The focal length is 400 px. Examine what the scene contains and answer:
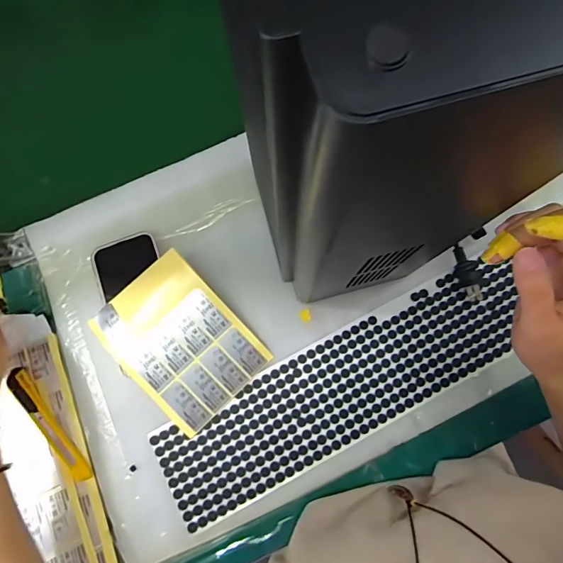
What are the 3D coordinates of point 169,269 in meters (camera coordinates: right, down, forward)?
(-0.119, -0.013, 0.422)

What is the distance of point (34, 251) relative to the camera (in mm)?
460

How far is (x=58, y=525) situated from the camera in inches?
15.82

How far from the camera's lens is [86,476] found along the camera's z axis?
1.352 ft

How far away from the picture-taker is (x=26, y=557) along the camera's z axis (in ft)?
1.023

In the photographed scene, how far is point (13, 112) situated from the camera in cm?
56.6

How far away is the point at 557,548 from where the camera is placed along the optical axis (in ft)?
0.762

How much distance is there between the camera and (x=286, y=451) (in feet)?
1.348

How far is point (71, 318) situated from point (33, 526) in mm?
209

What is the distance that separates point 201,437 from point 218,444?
1.9cm

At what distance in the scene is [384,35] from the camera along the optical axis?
332 mm

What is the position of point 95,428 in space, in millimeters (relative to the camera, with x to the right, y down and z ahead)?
(-199, 157, 427)

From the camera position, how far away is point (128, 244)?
44.5cm

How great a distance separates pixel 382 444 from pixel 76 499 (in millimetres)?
318

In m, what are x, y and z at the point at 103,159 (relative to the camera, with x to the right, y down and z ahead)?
(-0.271, -0.185, 0.609)

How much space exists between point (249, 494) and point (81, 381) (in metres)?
0.216

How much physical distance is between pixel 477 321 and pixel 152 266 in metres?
0.353

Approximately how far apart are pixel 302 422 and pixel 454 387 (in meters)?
0.163
